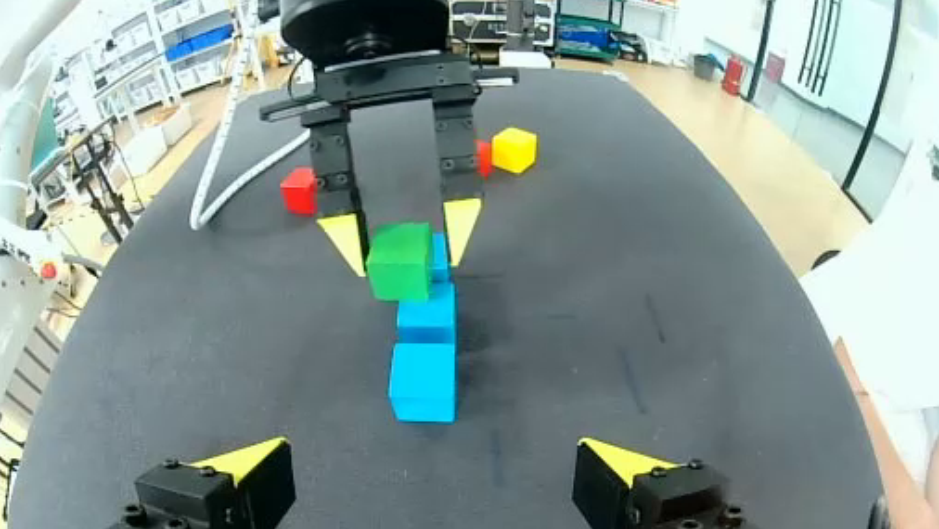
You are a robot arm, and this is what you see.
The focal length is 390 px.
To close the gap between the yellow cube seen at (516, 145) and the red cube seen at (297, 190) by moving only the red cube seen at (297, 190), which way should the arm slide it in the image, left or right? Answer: right
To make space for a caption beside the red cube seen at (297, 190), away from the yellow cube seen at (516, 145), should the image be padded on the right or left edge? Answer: left
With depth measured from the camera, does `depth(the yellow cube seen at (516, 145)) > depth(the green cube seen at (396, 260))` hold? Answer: yes
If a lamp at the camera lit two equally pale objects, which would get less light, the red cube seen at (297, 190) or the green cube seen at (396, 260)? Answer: the red cube
